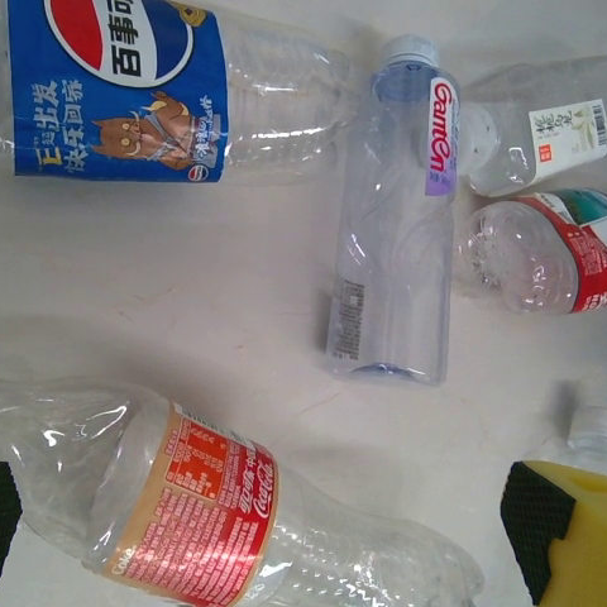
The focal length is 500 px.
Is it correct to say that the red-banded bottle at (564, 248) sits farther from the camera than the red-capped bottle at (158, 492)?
Yes
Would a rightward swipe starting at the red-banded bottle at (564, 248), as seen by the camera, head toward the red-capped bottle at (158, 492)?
No
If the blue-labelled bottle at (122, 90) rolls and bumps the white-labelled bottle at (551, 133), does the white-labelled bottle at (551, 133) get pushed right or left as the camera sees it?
Right
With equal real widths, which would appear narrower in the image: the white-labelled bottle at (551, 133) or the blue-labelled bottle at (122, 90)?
The white-labelled bottle
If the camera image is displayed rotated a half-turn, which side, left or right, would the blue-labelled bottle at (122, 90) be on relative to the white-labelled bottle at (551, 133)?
Right
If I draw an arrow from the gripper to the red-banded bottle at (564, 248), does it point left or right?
Right
